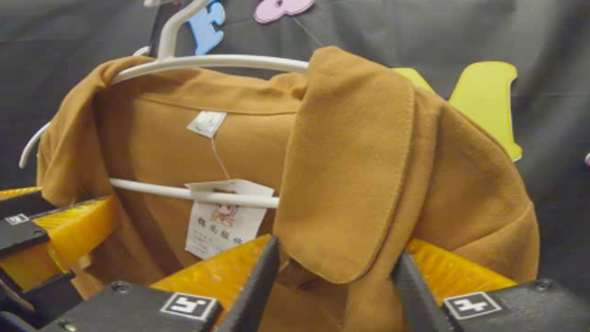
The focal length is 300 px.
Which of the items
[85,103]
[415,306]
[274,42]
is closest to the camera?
[415,306]

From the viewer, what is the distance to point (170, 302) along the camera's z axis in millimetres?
72

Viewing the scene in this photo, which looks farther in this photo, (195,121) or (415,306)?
(195,121)

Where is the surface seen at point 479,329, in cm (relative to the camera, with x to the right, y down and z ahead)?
(4.3, 4.8, 5.0)

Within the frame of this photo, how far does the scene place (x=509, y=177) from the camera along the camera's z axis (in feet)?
0.334

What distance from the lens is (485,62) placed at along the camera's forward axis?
49.4 cm

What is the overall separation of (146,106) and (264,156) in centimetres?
9.5

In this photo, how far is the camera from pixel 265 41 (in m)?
0.771

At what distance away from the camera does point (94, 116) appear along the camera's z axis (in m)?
0.160

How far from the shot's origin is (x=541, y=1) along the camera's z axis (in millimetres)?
388

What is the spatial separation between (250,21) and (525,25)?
2.558 feet

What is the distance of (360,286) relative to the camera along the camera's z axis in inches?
4.49

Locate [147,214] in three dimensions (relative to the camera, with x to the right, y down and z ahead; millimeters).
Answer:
(-110, 42, 193)

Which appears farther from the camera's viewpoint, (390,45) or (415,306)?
(390,45)

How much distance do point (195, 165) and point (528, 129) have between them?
63.7 centimetres

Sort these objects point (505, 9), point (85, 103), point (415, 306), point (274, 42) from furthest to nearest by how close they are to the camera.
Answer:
point (274, 42), point (505, 9), point (85, 103), point (415, 306)

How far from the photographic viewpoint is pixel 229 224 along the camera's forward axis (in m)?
0.169

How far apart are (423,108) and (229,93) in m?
0.114

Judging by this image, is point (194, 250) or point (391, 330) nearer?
point (391, 330)

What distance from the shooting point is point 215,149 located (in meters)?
0.162

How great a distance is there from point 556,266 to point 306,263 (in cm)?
82.6

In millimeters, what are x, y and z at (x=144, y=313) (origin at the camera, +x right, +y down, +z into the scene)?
(-45, 48, 65)
